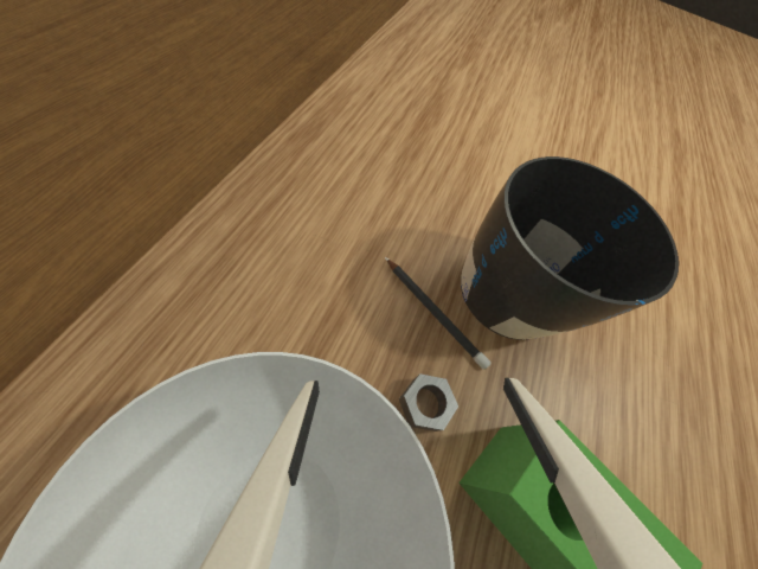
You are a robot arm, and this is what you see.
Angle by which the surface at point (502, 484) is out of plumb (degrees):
0
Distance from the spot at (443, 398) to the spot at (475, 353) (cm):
4.5
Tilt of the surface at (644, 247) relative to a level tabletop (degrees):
87
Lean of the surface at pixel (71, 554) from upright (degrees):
23
